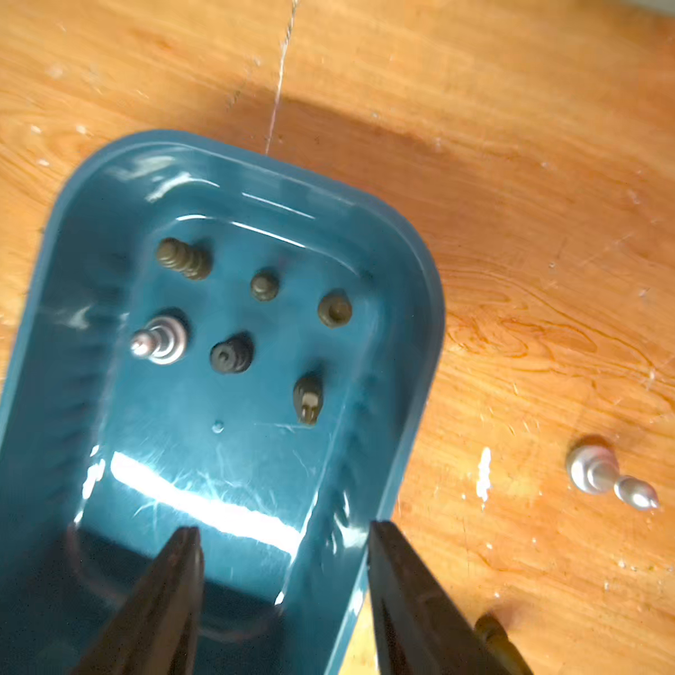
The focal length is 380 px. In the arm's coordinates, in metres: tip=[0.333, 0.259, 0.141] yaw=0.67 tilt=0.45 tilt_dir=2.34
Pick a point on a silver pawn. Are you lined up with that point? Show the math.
Silver pawn: at (590, 460)
Spot straight below the gripper: (297, 420)
Offset right in the picture ≈ 0.158 m
Offset up in the picture ≈ -0.015 m
Picture right, in the arm's axes = (cos(yaw), sin(yaw)) = (cos(0.67), sin(0.67)) = (0.784, 0.621)
Picture up, in the arm's axes = (-sin(yaw), cos(yaw)) = (-0.621, 0.784)
Move = offset right × picture right + offset up × picture up = 0.158 × (0.784, 0.621) + (-0.015) × (-0.621, 0.784) = (0.133, 0.086) m
Goal = tip + move = (0.333, 0.259) + (0.133, 0.086) = (0.466, 0.345) m
Length of the move = √(0.133² + 0.086²) = 0.158 m
Lined up (within 0.02 m)? 0.158 ≥ 0.02, so no
